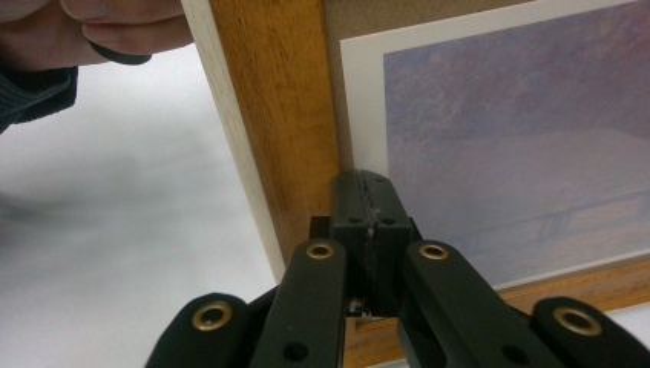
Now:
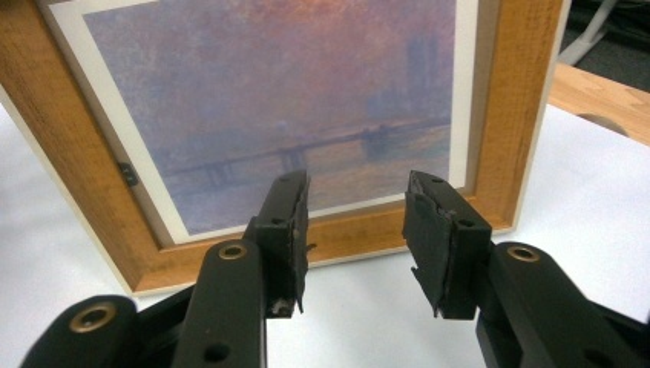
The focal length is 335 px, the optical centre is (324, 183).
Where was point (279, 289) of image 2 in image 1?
on the gripper
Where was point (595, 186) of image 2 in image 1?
out of view
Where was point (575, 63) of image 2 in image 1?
out of view
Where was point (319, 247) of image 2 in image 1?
hidden
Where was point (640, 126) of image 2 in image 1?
out of view
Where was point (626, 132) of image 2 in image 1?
out of view
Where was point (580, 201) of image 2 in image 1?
out of view
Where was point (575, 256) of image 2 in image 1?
out of view
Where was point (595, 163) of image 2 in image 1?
out of view
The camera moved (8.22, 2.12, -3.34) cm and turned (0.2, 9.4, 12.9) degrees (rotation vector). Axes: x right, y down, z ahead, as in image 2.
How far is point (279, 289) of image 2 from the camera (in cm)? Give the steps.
Match in image 1: it moves with the camera, so can't triangulate
Depth: about 7.5 cm
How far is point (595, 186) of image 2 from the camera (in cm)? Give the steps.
Match in image 1: out of view, so can't triangulate
Depth: about 24.1 cm
